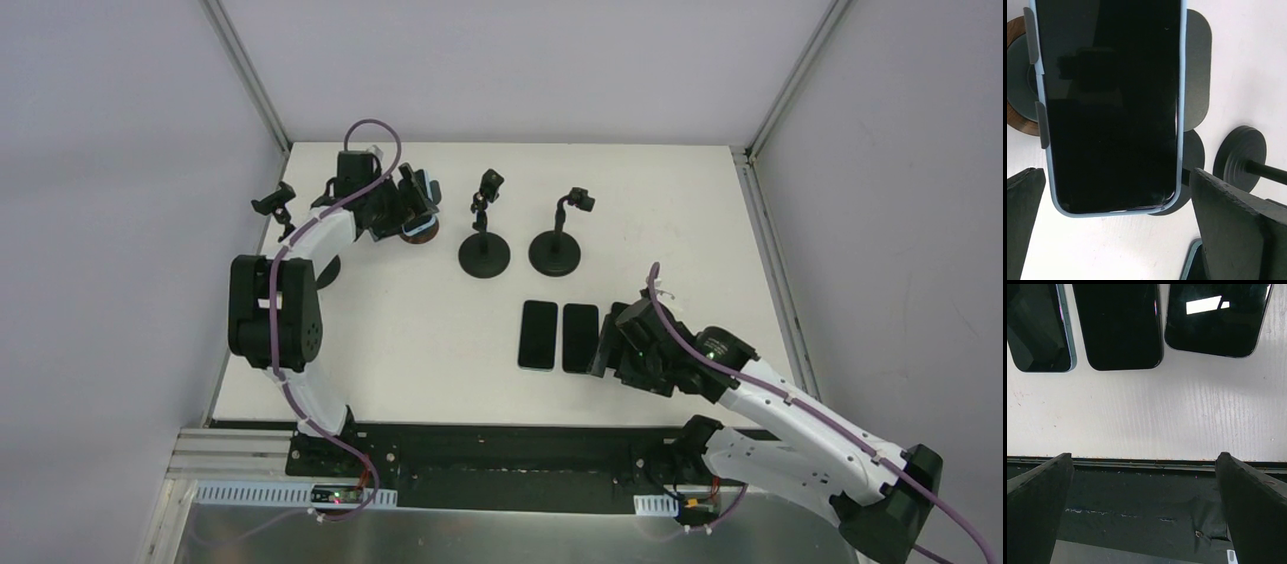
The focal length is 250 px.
<question>Need depth of the phone at x=1111, y=105 from the camera.</question>
<answer>Roughly 13.1 cm.</answer>
<question>How far from the camera would you say the spot at x=1282, y=210 is?</question>
<answer>Roughly 9.1 cm.</answer>
<question>What's the z-distance of the spot at x=1189, y=35 from the camera?</question>
<answer>Roughly 14.6 cm.</answer>
<question>Estimate how far from the lens the spot at x=1029, y=207 is.</question>
<answer>Roughly 12.2 cm.</answer>
